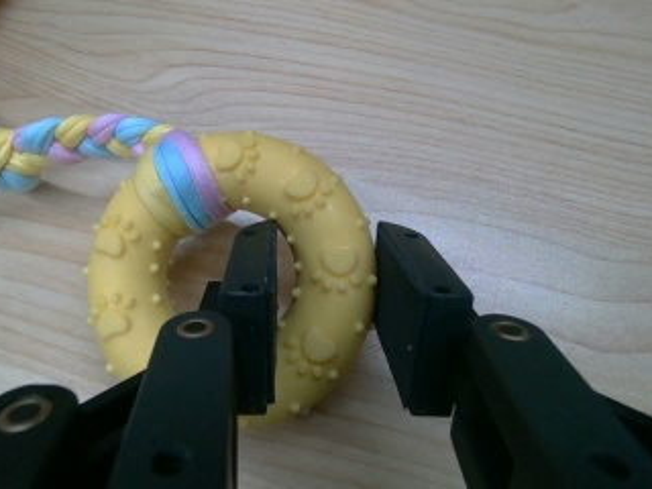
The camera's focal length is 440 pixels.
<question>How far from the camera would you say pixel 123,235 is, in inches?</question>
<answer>3.4 in</answer>
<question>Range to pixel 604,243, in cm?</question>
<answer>14.3 cm</answer>
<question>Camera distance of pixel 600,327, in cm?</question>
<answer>13.4 cm</answer>
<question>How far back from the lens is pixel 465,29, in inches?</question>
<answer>6.6 in</answer>
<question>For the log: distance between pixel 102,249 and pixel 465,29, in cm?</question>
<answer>15.1 cm</answer>
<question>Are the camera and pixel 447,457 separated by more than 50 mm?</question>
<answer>yes</answer>
